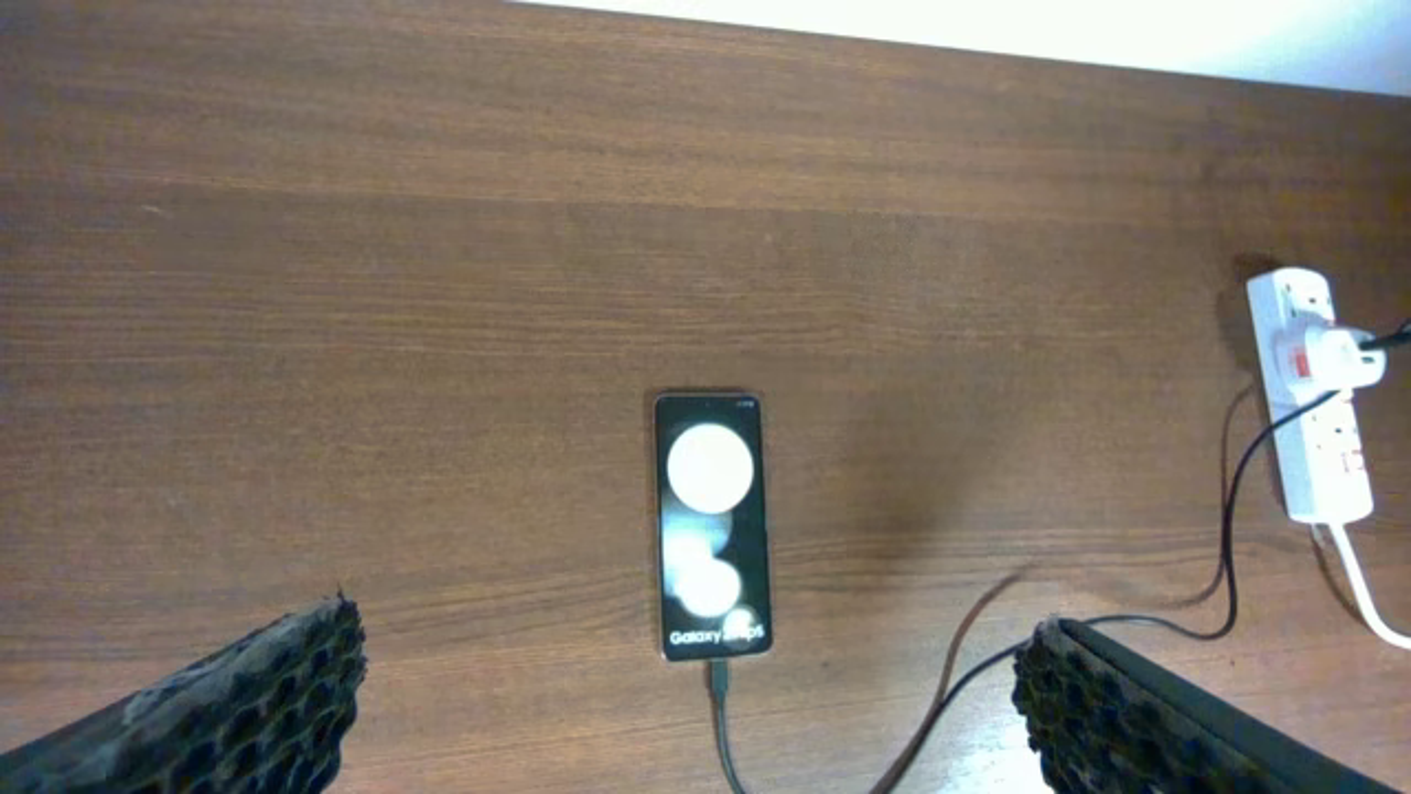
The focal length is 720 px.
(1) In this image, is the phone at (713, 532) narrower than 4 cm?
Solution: No.
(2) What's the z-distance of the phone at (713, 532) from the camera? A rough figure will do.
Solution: The phone at (713, 532) sits about 45 cm away.
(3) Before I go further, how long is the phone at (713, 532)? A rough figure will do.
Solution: 16 cm, roughly.
